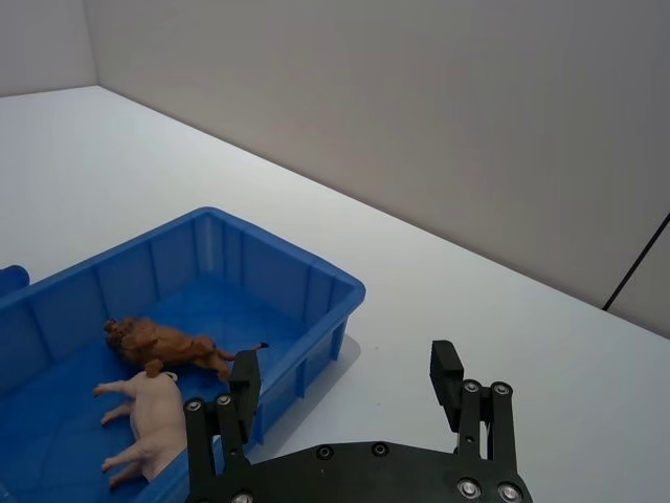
Is the distance from the camera to the box at pixel (284,257) greater than the distance to the lion at pixel (162,342)? -> yes
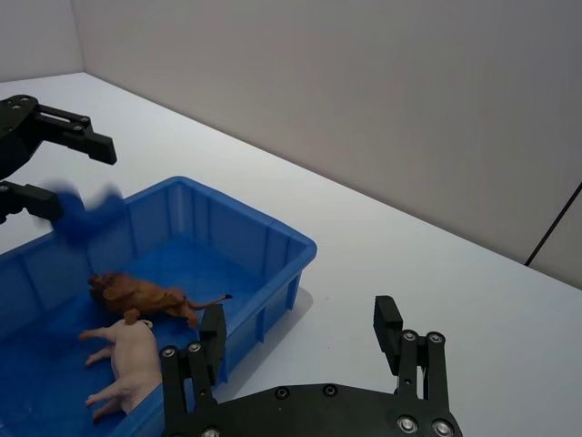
Is the distance from the camera to the spot at (318,212) greater than the distance to the box at pixel (246,214)? -> yes
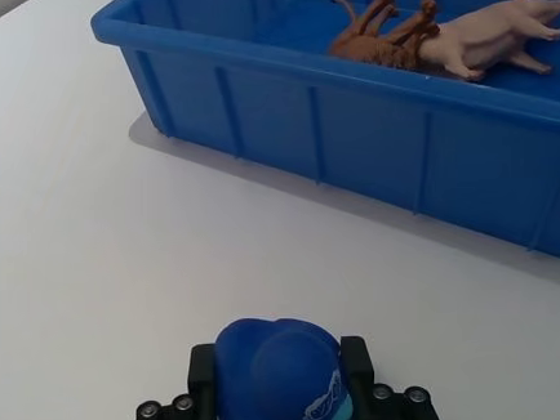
Is the distance from the camera to the spot at (503,129) greater than the distance to the spot at (147,340)? -> no
